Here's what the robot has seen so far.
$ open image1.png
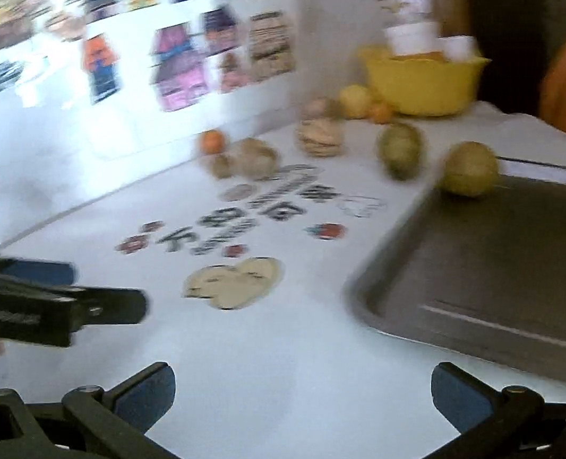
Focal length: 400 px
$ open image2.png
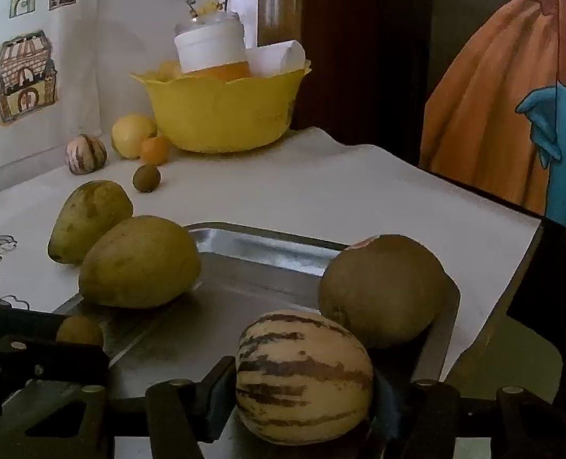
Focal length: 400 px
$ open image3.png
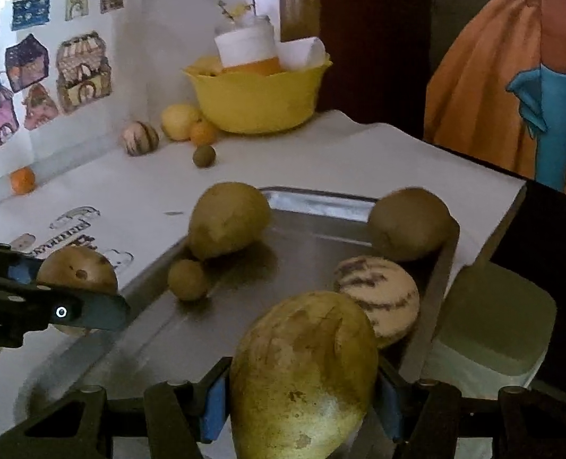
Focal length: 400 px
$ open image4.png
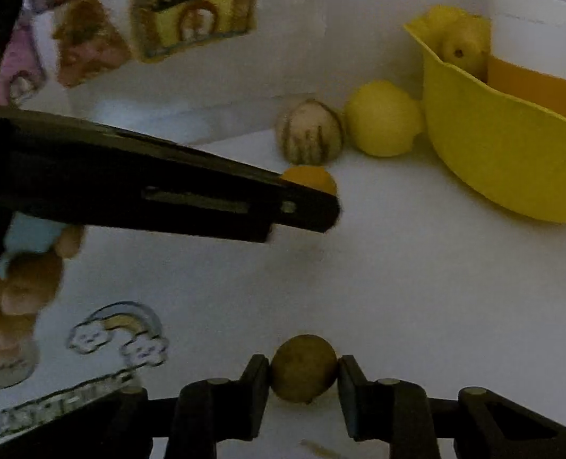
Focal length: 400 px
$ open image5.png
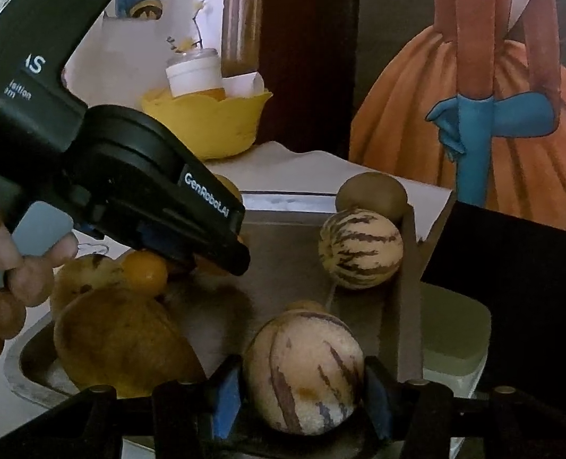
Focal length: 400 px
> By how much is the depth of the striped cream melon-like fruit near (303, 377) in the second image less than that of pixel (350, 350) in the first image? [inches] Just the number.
3.8
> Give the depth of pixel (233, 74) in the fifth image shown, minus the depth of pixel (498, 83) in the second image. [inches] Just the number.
5.4
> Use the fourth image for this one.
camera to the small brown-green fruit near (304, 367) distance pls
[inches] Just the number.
4.9
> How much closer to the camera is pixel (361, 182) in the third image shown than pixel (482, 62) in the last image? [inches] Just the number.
8.5
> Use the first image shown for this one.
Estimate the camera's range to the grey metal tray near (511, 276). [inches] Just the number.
9.1
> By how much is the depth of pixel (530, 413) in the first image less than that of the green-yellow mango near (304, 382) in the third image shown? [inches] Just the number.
1.5
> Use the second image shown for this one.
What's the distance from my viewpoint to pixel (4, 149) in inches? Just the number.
15.2
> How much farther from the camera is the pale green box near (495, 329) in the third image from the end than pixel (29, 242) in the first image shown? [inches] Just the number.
8.5
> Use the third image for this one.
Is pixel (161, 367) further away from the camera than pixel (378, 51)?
no
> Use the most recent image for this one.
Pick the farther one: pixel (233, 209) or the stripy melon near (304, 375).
pixel (233, 209)
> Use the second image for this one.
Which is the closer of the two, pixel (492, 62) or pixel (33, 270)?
pixel (33, 270)
